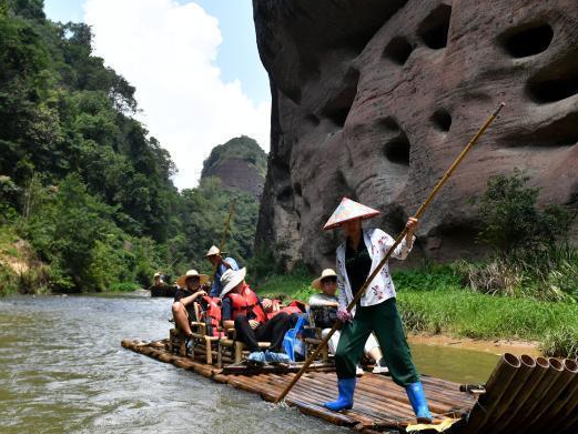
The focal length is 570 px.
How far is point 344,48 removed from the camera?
22112mm

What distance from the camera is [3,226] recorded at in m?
28.3

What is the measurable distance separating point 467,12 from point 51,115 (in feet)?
98.7

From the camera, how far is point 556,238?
11966 mm

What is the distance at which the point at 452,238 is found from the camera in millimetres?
15312

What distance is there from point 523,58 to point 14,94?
2989 cm

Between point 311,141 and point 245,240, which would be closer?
point 311,141

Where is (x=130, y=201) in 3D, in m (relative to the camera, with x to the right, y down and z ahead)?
(-13.50, -1.30, 48.67)

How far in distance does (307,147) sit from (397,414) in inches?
747

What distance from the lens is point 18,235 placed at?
29.0m

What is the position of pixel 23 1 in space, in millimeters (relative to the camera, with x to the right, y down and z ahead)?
(-27301, -22115, 59260)

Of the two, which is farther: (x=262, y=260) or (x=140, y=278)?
(x=140, y=278)

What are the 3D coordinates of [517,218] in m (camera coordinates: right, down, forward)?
(4.79, 0.03, 12.09)

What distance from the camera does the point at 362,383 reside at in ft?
19.4

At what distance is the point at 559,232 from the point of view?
11835 millimetres

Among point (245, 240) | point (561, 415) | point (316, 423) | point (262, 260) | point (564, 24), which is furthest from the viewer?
point (245, 240)

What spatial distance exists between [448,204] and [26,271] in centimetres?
2017

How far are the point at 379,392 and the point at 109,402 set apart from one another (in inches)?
100

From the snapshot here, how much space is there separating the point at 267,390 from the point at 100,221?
31859mm

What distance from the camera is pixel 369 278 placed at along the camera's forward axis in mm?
4294

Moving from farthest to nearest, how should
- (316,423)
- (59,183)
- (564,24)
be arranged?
(59,183)
(564,24)
(316,423)

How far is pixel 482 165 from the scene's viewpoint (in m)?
14.6

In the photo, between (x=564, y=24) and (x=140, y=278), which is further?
(x=140, y=278)
